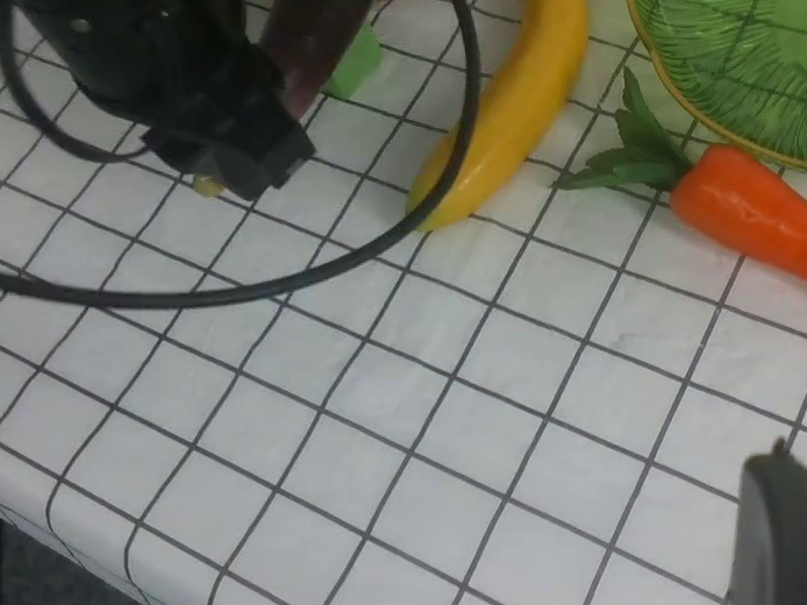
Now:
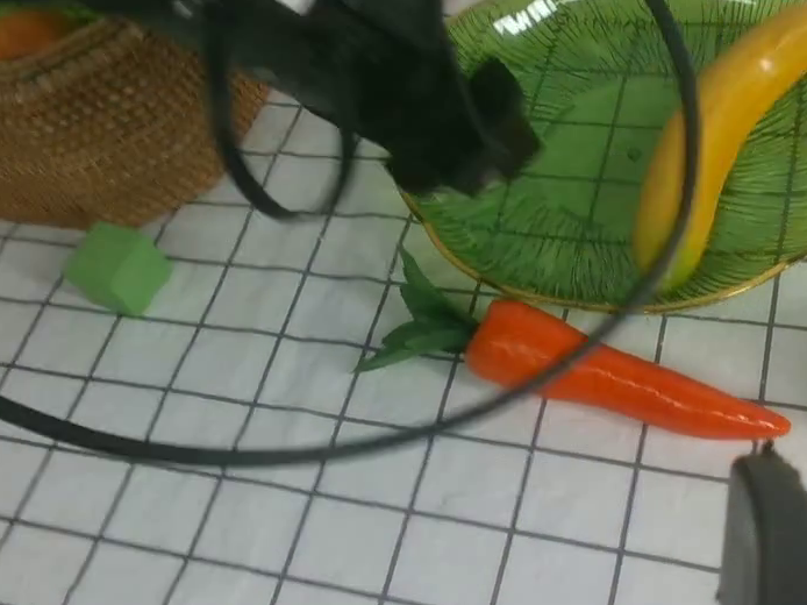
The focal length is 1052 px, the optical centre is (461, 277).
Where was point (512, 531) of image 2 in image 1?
[686, 381]
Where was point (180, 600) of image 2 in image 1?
[354, 377]
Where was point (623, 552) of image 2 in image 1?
[799, 426]
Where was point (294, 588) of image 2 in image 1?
[463, 389]
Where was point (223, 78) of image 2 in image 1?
moved
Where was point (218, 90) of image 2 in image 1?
moved
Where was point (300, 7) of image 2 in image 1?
moved
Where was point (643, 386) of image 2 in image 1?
out of view
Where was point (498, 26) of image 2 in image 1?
out of view
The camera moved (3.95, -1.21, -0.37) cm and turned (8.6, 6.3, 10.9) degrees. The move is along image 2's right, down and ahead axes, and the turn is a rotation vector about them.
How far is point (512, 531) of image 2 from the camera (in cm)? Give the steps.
Same point in image 1: (686, 381)
Lens distortion: small
Corrected for the turn = (686, 381) rotated by (-8.6, -6.3, -10.9) degrees = (602, 506)
Disparity in x = 602 - 512 = 90 px
Pixels from centre = 602 - 461 = 141 px
Depth = (focal length * move right - pixels from centre * move ahead) / disparity = (1052 * 3.95 - 141 * (-0.37)) / 90 = (4155.4 - (-52.17)) / 90 = 4207.57 / 90 = 46.8 cm
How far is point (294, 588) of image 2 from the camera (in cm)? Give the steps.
Same point in image 1: (463, 389)
Lens distortion: small
Corrected for the turn = (463, 389) rotated by (-8.6, -6.3, -10.9) degrees = (383, 561)
Disparity in x = 383 - 294 = 89 px
Pixels from centre = 383 - 461 = -78 px
Depth = (focal length * move right - pixels from centre * move ahead) / disparity = (1052 * 3.95 - (-78) * (-0.37)) / 89 = (4155.4 - 28.86) / 89 = 4126.54 / 89 = 46.4 cm
